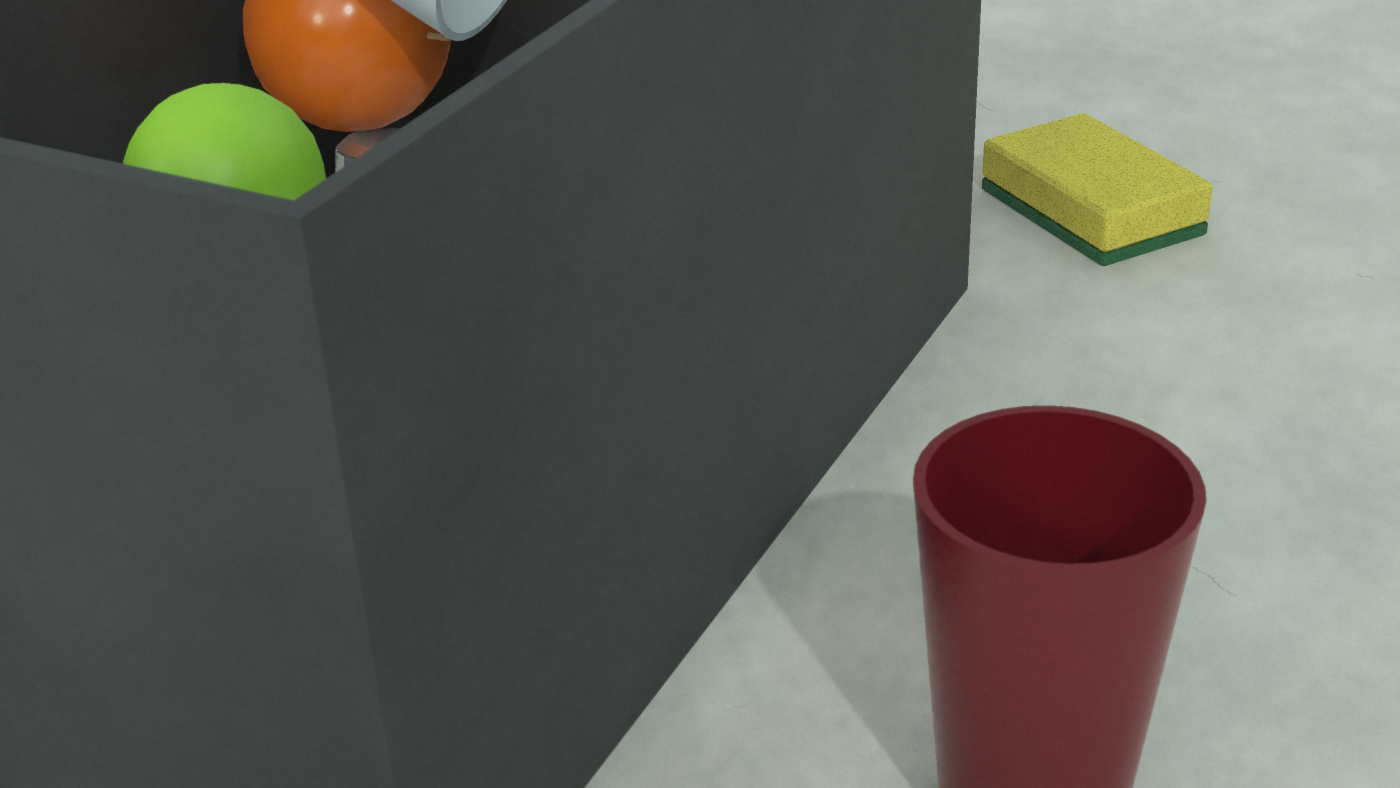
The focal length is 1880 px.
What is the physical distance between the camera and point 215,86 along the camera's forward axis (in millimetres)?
557

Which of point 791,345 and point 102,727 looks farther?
point 791,345

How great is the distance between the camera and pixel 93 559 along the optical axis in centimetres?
45.0

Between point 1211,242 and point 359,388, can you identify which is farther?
point 1211,242

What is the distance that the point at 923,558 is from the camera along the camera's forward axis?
1.533ft

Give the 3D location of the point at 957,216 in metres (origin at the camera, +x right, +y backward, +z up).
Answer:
(0.102, -0.742, 0.070)

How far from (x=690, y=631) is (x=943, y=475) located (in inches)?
5.18

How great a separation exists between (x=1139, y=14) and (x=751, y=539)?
53.6cm

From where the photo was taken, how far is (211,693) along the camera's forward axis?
17.93 inches

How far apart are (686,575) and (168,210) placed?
0.785 feet

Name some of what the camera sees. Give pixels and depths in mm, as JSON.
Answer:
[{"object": "sponge", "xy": [1096, 188], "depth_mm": 795}]

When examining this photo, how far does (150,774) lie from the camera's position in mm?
487

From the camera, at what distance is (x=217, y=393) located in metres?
0.398

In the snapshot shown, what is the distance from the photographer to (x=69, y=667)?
0.479 metres

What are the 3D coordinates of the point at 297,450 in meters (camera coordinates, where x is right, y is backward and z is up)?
(-0.085, -0.395, -0.012)

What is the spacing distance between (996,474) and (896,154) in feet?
0.643

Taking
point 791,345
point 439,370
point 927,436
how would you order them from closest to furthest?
point 439,370 → point 791,345 → point 927,436

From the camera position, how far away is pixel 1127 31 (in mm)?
1009
